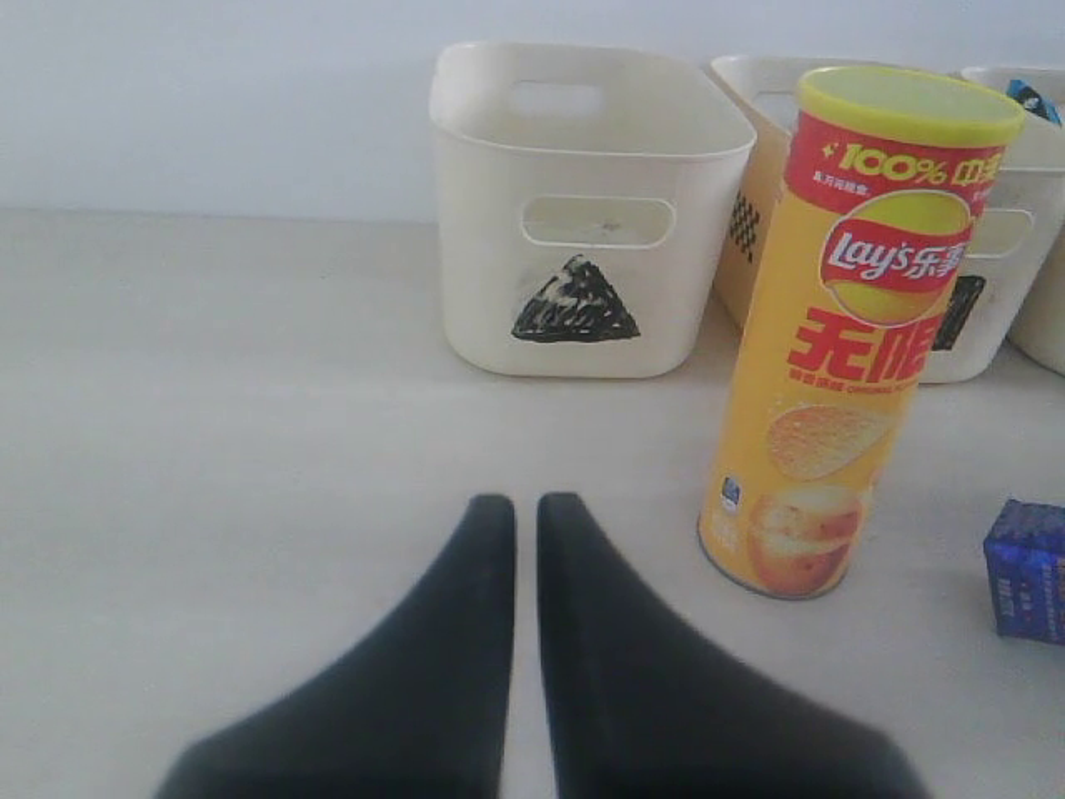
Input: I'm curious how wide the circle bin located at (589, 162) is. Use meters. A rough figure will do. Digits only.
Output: 0.15
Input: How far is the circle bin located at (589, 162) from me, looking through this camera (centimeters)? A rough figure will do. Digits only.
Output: 38
